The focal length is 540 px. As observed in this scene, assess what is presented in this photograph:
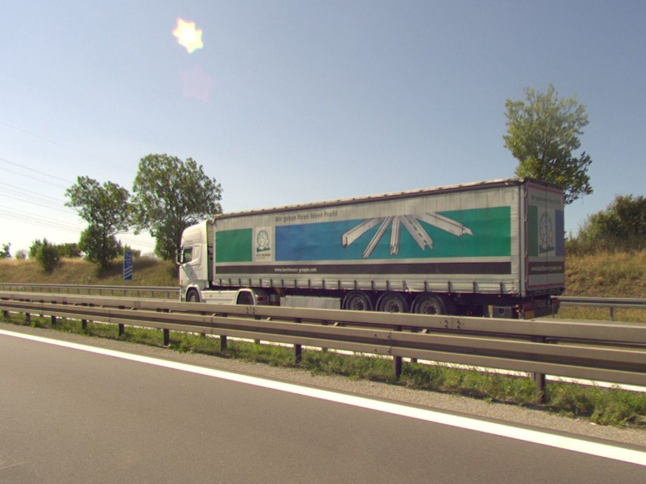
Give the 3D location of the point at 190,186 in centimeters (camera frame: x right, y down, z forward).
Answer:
(-1030, -418, 4316)

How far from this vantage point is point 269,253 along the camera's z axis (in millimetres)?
20049

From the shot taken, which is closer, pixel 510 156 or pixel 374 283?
pixel 374 283

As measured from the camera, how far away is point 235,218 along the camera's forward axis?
21853 mm

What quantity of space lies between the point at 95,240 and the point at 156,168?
1316 cm

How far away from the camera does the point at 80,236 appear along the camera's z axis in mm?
53756

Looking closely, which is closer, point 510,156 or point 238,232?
point 238,232

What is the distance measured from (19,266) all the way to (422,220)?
68.8m

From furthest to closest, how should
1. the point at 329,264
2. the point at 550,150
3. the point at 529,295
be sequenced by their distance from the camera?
the point at 550,150 → the point at 329,264 → the point at 529,295

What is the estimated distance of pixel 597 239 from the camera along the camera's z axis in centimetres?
1191

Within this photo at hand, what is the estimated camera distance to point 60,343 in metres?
12.2

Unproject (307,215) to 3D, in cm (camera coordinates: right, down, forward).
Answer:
(-52, -85, 1873)

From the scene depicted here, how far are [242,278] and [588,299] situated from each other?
13.4m

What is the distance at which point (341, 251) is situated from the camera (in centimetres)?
1749

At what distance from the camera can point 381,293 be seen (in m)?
16.7

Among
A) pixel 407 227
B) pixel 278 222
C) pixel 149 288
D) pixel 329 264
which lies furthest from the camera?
pixel 149 288

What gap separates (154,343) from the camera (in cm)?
1160

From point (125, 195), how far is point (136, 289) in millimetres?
17047

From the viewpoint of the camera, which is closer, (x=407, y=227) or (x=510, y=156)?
(x=407, y=227)

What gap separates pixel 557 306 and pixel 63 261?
62.0 meters

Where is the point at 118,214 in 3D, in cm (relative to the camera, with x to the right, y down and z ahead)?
(-1969, -255, 5379)

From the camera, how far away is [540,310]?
14.9 metres

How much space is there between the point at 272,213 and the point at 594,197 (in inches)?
445
